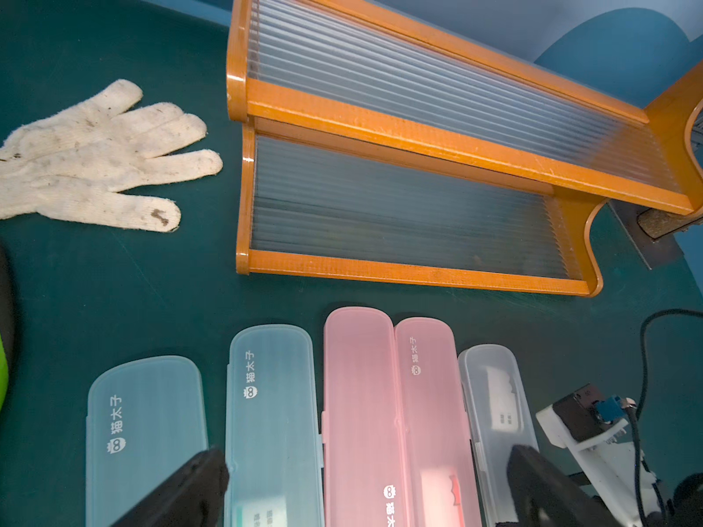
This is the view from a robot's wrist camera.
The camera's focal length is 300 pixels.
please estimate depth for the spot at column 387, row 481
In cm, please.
25.1 cm, roughly.
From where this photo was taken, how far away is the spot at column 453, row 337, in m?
The depth is 0.330 m.
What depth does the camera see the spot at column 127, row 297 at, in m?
0.267 m.
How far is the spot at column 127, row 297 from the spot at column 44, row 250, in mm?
Roughly 75 mm in a straight line.
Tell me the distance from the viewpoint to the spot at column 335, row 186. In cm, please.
It's roughly 36.3 cm from the lens.
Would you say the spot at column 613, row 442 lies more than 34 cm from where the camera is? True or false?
false
